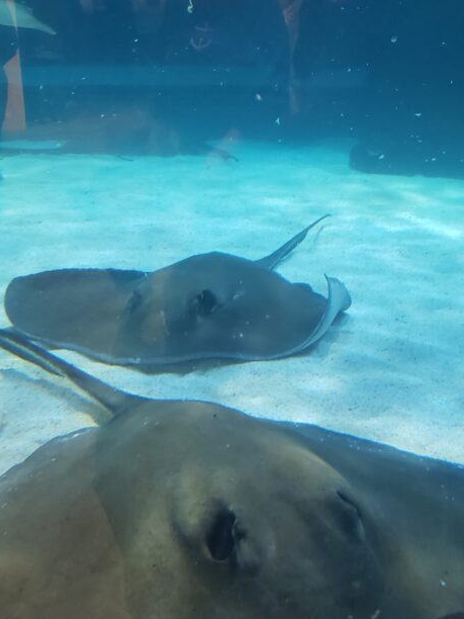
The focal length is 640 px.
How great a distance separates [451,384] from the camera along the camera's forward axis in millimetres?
4483

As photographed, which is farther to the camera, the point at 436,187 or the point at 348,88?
the point at 348,88

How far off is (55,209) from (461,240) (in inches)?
230

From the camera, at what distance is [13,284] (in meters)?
5.74

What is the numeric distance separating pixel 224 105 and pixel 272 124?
143 centimetres

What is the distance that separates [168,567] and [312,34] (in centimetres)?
1704

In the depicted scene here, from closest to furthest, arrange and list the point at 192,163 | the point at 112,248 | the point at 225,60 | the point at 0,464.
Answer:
the point at 0,464
the point at 112,248
the point at 192,163
the point at 225,60

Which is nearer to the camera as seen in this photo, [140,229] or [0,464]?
[0,464]

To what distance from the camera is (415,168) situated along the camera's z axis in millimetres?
13952

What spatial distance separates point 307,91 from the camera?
1779 cm

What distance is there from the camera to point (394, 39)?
16.1 m

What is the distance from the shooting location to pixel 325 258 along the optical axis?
7.58 m

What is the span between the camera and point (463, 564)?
2.22 m

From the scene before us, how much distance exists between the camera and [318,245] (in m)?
8.12

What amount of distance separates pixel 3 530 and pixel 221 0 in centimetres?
1641

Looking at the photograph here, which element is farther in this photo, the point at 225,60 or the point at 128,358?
the point at 225,60

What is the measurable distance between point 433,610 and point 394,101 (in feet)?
51.1

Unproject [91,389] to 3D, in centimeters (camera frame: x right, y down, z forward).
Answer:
(-78, 45, 349)

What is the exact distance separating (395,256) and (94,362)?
431 centimetres

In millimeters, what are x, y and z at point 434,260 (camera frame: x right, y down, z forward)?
(2358, -558, 7542)

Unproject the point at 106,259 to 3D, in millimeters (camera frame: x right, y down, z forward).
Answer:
(-1433, -559, 7359)

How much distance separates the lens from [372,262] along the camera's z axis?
7401mm

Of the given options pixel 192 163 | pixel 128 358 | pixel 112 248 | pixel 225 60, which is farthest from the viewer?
pixel 225 60
